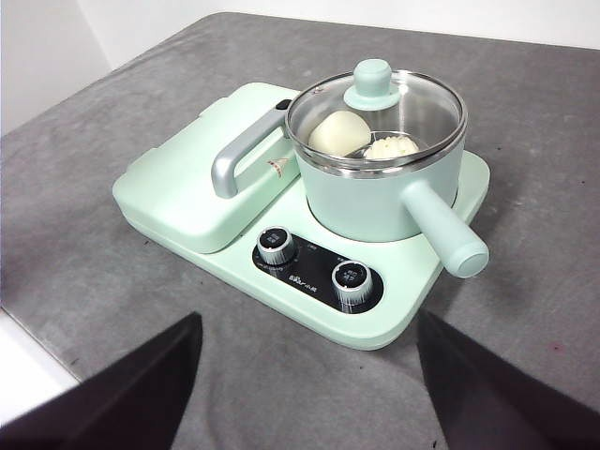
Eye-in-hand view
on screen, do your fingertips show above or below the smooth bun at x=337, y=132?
In the frame, the fingertips are below the smooth bun at x=337, y=132.
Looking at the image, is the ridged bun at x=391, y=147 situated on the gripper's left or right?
Pretty sure it's right.
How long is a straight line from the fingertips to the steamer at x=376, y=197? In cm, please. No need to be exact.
Something like 24 centimetres.
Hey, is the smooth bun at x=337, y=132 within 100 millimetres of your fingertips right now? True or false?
false
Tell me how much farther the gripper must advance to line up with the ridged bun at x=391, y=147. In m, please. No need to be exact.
Roughly 0.28 metres.
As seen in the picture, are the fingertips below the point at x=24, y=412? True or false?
False.
